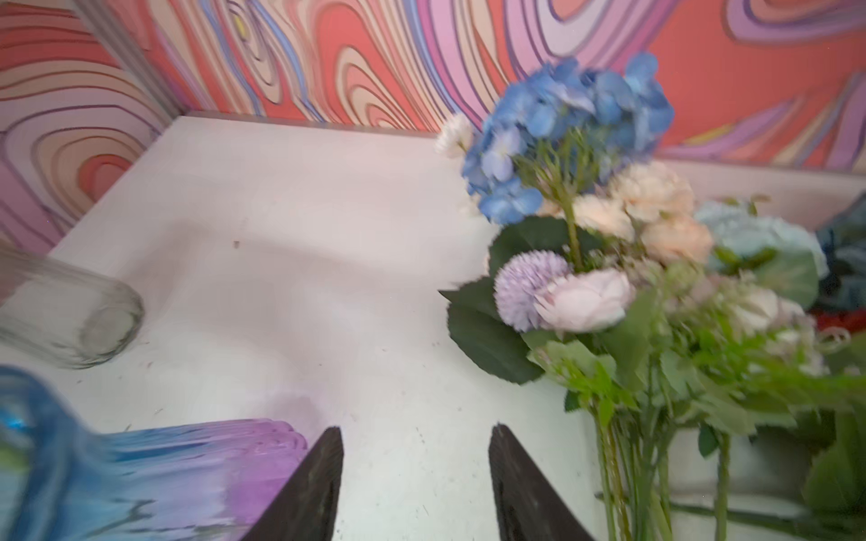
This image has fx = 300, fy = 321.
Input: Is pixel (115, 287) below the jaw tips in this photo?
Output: no
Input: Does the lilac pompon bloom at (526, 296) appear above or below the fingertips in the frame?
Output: above
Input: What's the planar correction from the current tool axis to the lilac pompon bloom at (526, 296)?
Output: 3.4 inches right; 1.3 inches down
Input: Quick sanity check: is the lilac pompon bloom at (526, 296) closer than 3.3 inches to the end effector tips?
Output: no
